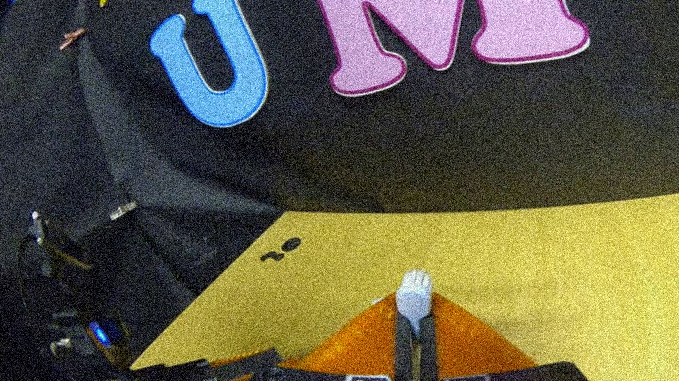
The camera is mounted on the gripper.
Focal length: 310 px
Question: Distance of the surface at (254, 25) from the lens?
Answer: 15.7 inches.

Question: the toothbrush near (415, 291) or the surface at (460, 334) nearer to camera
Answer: The surface at (460, 334).

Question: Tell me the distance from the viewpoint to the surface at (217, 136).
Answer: 25.7 inches.

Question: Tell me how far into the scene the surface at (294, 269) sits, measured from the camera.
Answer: 24.8 inches.

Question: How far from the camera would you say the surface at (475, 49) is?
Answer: 11.4 inches.

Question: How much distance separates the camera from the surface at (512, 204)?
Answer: 18.0 inches.

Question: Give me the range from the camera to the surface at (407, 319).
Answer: 4.6 inches.

